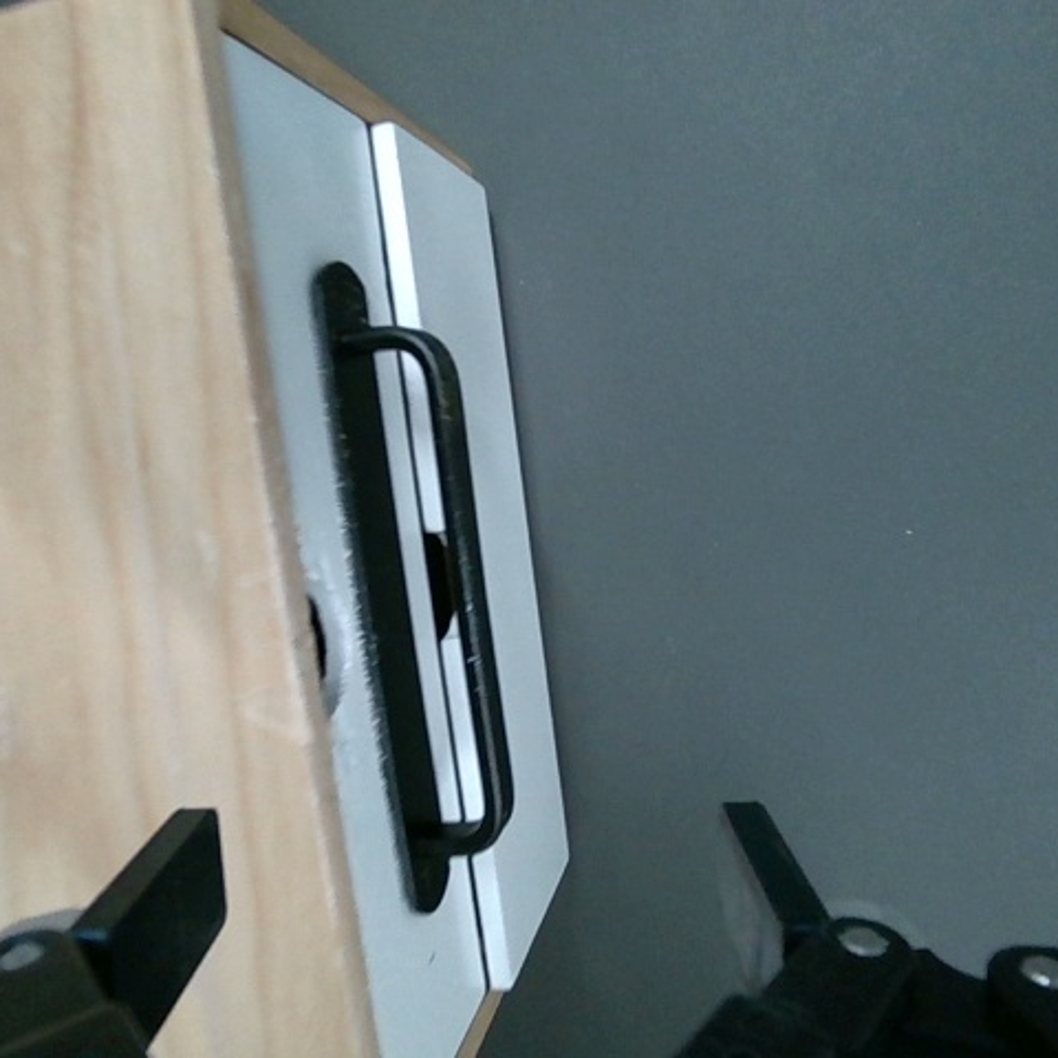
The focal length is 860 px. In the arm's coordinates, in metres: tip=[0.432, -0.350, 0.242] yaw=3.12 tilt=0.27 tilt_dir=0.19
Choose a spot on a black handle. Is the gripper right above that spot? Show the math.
Black handle: at (435, 838)
Where the gripper would land: (646, 592)
Gap right in the image ≈ -0.049 m
Gap up in the image ≈ -0.052 m
Image right, in the arm's axes = (cos(yaw), sin(yaw)) = (cos(3.12), sin(3.12)) = (-1.000, 0.022)
Image up, in the arm's axes = (-sin(yaw), cos(yaw)) = (-0.022, -1.000)
Move = gap right · image right + gap up · image up = -0.049 · (-1.000, 0.022) + (-0.052) · (-0.022, -1.000) = (0.050, 0.051) m
Goal = tip + move = (0.432, -0.350) + (0.050, 0.051) = (0.482, -0.299) m
Distance to move = √(0.050² + 0.051²) = 0.071 m
Lined up (within 0.02 m)? 0.071 ≥ 0.02, so no
